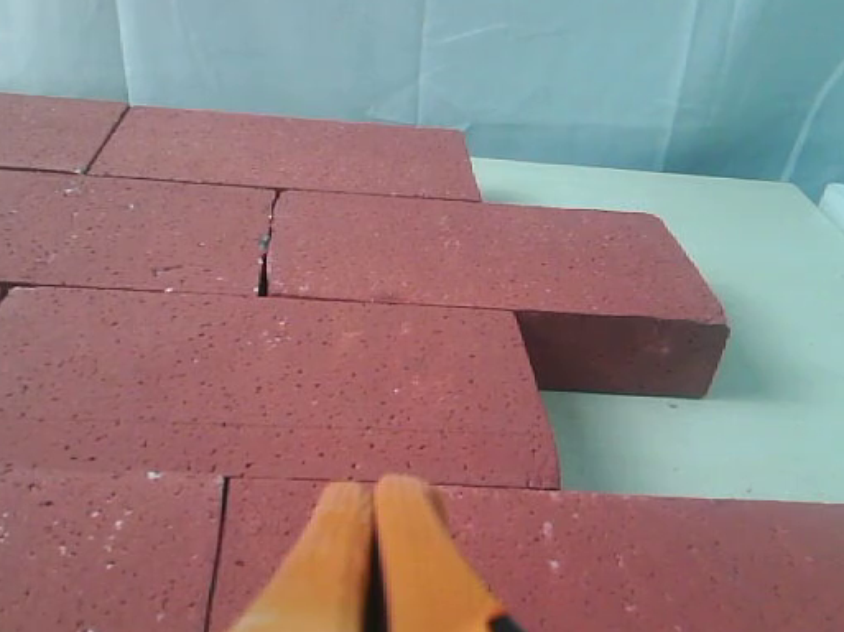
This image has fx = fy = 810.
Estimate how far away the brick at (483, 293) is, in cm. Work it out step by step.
True size ≈ 23.1 cm
Endpoints: (268, 280), (722, 309)
Size in pixels = √((722 - 268)² + (309 - 280)²) = 455 px
Distance from the camera = focal length · true size / size in pixels = 810 · 23.1 / 455 = 41.1 cm
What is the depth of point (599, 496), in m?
0.300
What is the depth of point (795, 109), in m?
0.682
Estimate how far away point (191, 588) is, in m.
0.252
